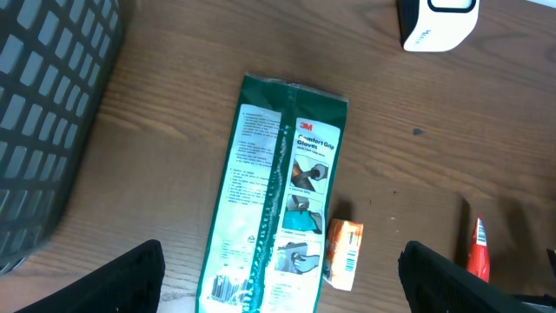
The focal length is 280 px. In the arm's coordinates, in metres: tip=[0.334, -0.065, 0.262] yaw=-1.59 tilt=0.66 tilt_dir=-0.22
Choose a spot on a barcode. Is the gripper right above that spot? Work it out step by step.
Barcode: at (481, 237)
Where the gripper would land: (247, 224)
Offset right in the image ≈ 0.300 m
Offset up in the image ≈ -0.016 m
Image right, in the arm's axes = (cos(yaw), sin(yaw)) = (cos(-1.59), sin(-1.59)) = (-0.019, -1.000)
Image up, in the arm's axes = (-sin(yaw), cos(yaw)) = (1.000, -0.019)
Move = offset right · image right + offset up · image up = 0.300 · (-0.019, -1.000) + (-0.016) · (1.000, -0.019) = (-0.022, -0.300) m
Goal = tip + move = (0.334, -0.065) + (-0.022, -0.300) = (0.312, -0.365) m
Distance to move = √((-0.022)² + (-0.300)²) = 0.301 m
Lined up (within 0.02 m)? 0.301 ≥ 0.02, so no
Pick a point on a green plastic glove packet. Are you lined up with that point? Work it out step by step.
Green plastic glove packet: at (261, 272)
Where the gripper would land: (247, 224)
Offset right in the image ≈ 0.018 m
Offset up in the image ≈ -0.052 m
Image right, in the arm's axes = (cos(yaw), sin(yaw)) = (cos(-1.59), sin(-1.59)) = (-0.019, -1.000)
Image up, in the arm's axes = (-sin(yaw), cos(yaw)) = (1.000, -0.019)
Move = offset right · image right + offset up · image up = 0.018 · (-0.019, -1.000) + (-0.052) · (1.000, -0.019) = (-0.052, -0.017) m
Goal = tip + move = (0.334, -0.065) + (-0.052, -0.017) = (0.282, -0.082) m
Distance to move = √((-0.052)² + (-0.017)²) = 0.055 m
Lined up (within 0.02 m)? 0.055 ≥ 0.02, so no
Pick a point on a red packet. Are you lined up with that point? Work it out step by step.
Red packet: at (478, 260)
Where the gripper would land: (247, 224)
Offset right in the image ≈ 0.291 m
Offset up in the image ≈ -0.043 m
Image right, in the arm's axes = (cos(yaw), sin(yaw)) = (cos(-1.59), sin(-1.59)) = (-0.019, -1.000)
Image up, in the arm's axes = (-sin(yaw), cos(yaw)) = (1.000, -0.019)
Move = offset right · image right + offset up · image up = 0.291 · (-0.019, -1.000) + (-0.043) · (1.000, -0.019) = (-0.049, -0.290) m
Goal = tip + move = (0.334, -0.065) + (-0.049, -0.290) = (0.285, -0.355) m
Distance to move = √((-0.049)² + (-0.290)²) = 0.294 m
Lined up (within 0.02 m)? 0.294 ≥ 0.02, so no
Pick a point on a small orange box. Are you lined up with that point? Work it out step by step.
Small orange box: at (344, 238)
Where the gripper would land: (247, 224)
Offset right in the image ≈ 0.110 m
Offset up in the image ≈ -0.015 m
Image right, in the arm's axes = (cos(yaw), sin(yaw)) = (cos(-1.59), sin(-1.59)) = (-0.019, -1.000)
Image up, in the arm's axes = (-sin(yaw), cos(yaw)) = (1.000, -0.019)
Move = offset right · image right + offset up · image up = 0.110 · (-0.019, -1.000) + (-0.015) · (1.000, -0.019) = (-0.017, -0.110) m
Goal = tip + move = (0.334, -0.065) + (-0.017, -0.110) = (0.317, -0.175) m
Distance to move = √((-0.017)² + (-0.110)²) = 0.111 m
Lined up (within 0.02 m)? 0.111 ≥ 0.02, so no
